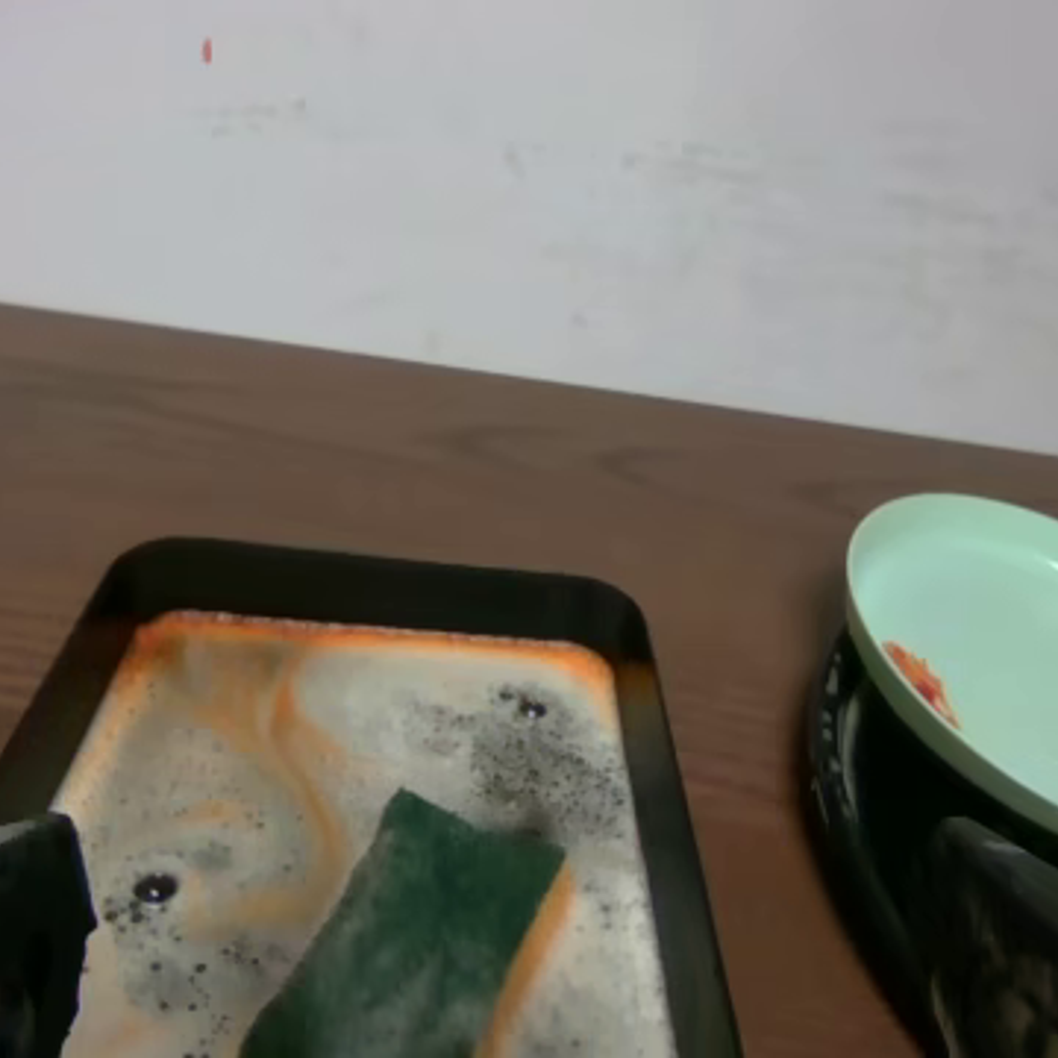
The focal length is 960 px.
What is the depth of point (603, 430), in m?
0.56
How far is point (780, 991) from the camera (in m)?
0.27
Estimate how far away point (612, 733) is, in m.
0.33
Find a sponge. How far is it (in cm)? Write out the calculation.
Position in the image: (392, 988)
Edges: (330, 917), (496, 1000)
Size in the image = √((496 − 330)² + (1000 − 917)²) = 186 px
Real size ≈ 4.5 cm
Distance from the camera = focal length × real size ÷ size in the image = 960 × 4.5 ÷ 186 = 23.2 cm
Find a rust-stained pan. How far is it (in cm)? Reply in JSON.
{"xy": [289, 680], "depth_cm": 33.0}
